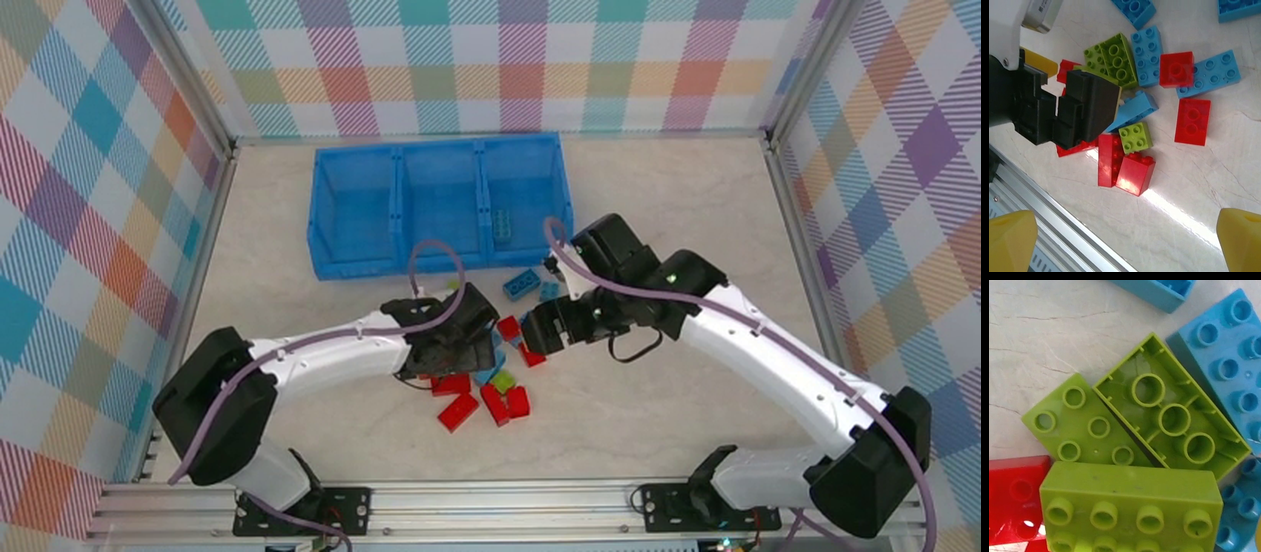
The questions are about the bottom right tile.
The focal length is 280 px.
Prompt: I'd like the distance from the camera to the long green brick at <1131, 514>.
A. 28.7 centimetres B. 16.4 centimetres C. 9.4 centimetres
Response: C

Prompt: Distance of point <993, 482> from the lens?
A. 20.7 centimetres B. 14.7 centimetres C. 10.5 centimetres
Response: C

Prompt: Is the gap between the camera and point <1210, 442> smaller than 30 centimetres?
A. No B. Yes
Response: B

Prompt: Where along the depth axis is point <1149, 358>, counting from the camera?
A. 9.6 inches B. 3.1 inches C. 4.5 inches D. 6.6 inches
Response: C

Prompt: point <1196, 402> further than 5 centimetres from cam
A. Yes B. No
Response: A

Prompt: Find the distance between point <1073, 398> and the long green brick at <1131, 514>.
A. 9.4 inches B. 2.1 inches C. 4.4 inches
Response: B

